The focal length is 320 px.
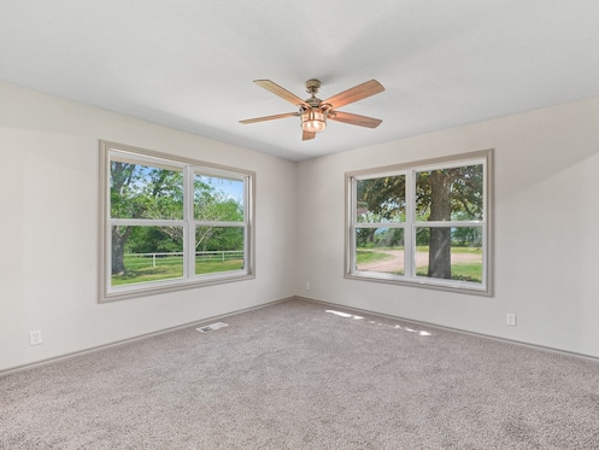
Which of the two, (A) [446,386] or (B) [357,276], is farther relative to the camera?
(B) [357,276]

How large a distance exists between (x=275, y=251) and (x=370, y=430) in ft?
11.3

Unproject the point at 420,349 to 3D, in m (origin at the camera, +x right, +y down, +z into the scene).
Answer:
(1.20, 1.23, 3.06)

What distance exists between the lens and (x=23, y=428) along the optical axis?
6.38 feet

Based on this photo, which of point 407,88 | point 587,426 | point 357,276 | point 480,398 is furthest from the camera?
point 357,276

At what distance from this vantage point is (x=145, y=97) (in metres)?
2.95

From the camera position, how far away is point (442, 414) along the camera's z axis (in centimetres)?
196

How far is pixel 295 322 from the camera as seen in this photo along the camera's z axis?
13.2 ft

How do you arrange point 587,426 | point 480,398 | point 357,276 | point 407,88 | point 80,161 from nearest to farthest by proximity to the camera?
point 587,426
point 480,398
point 407,88
point 80,161
point 357,276

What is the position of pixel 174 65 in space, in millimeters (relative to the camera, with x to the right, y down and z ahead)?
(-905, -1160, 2392)

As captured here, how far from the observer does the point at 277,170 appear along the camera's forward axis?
512 centimetres

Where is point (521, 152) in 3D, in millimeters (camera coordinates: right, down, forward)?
(2283, -741, 3152)

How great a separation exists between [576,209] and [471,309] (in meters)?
1.41

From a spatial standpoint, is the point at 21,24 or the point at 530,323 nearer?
the point at 21,24

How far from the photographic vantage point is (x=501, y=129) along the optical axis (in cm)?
327

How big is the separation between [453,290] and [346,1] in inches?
123

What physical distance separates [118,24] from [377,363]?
10.1ft

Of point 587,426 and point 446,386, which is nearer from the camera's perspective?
point 587,426

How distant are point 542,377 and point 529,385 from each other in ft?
0.80

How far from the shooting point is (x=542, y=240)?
299cm

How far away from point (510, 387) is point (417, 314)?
64.2 inches

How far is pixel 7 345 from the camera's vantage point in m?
2.71

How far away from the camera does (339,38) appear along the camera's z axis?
1970mm
